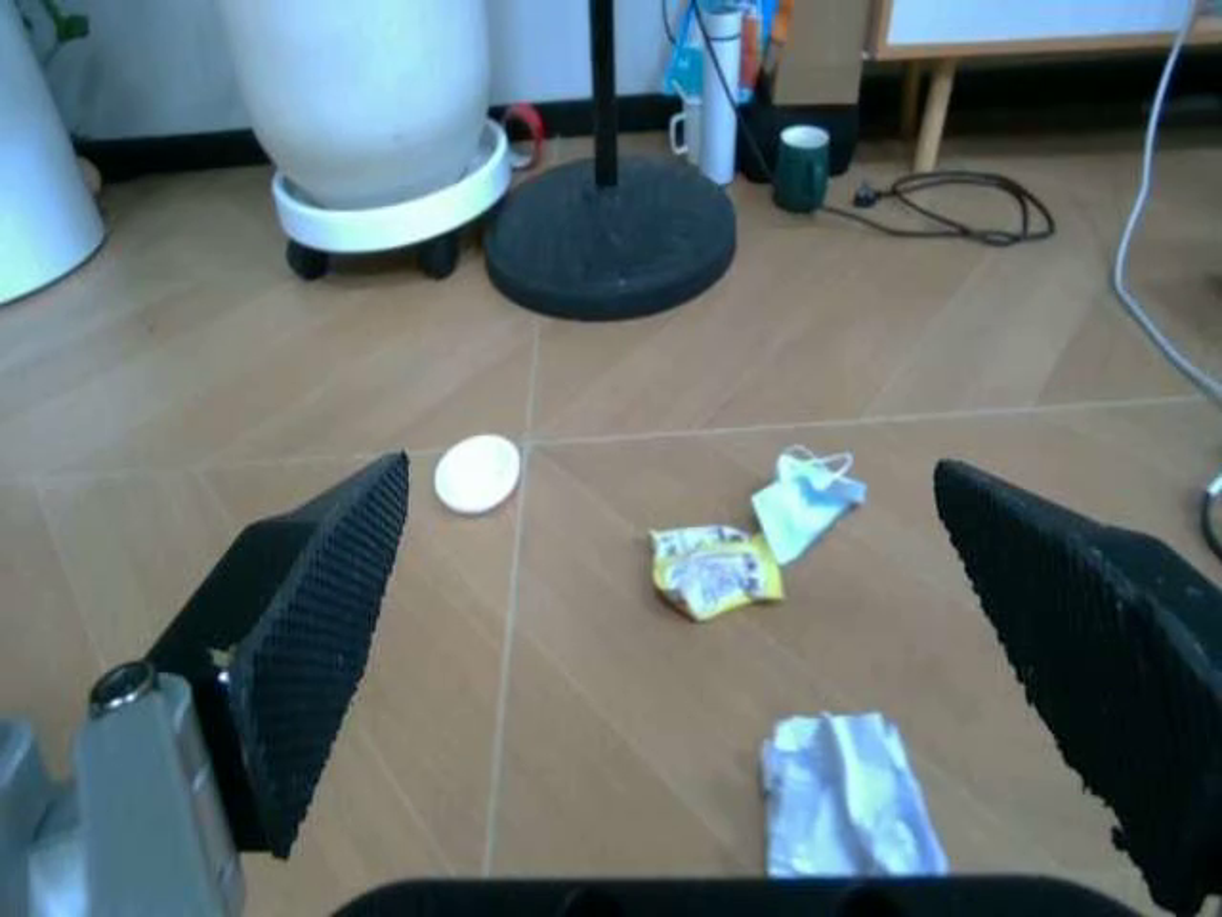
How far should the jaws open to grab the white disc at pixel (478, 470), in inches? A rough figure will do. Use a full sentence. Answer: Width-wise, the white disc at pixel (478, 470) comes in at 4 inches.
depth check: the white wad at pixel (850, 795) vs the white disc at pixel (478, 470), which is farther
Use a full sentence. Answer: Of the white wad at pixel (850, 795) and the white disc at pixel (478, 470), the camera is farther from the white disc.
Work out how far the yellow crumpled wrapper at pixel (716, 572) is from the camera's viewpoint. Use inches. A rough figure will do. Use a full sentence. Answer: The distance from the camera to the yellow crumpled wrapper at pixel (716, 572) is 22 inches.
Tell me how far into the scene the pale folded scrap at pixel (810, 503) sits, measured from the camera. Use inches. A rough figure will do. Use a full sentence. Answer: Measured from the camera, the pale folded scrap at pixel (810, 503) is 24 inches away.
